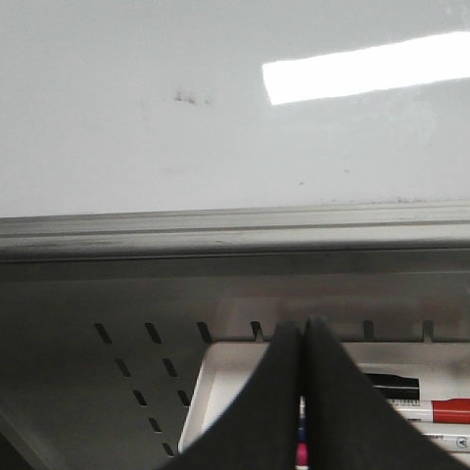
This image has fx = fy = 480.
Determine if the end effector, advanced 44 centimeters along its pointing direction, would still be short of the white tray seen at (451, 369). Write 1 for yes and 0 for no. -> 0
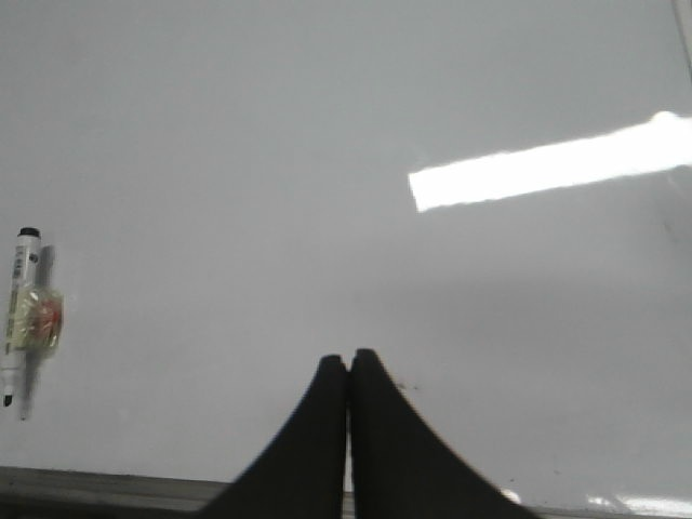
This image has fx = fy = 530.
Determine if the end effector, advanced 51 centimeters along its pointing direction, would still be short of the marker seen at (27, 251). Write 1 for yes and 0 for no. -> 0
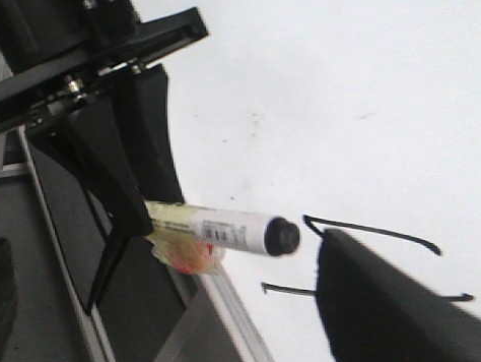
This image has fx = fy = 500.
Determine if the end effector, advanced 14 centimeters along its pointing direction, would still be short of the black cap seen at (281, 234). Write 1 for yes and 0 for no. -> 0
